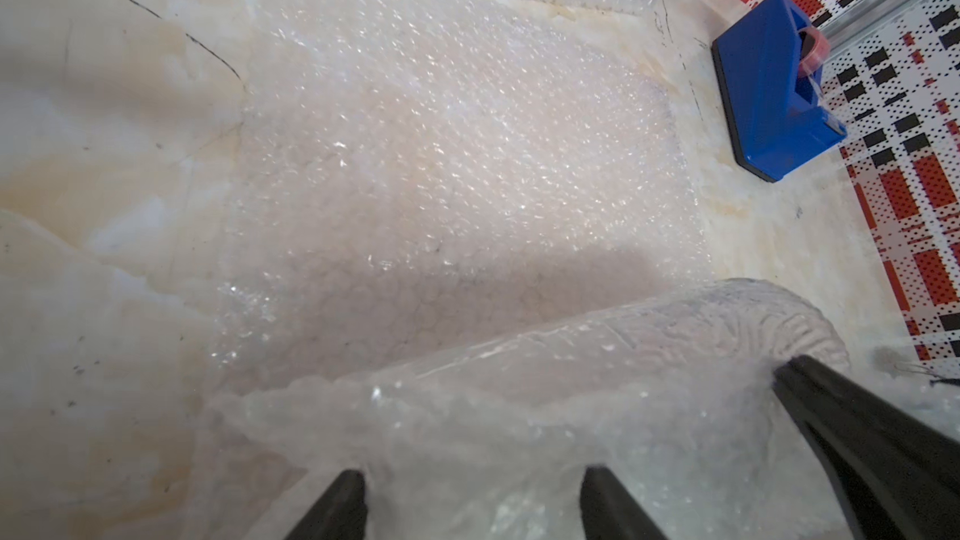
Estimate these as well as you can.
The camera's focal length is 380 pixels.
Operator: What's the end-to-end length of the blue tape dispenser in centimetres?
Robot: Estimated 15.8 cm.
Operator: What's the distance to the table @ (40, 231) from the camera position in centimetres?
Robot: Looks like 11.4 cm.
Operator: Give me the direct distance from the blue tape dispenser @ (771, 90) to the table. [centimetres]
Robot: Best guess: 48.6 cm.
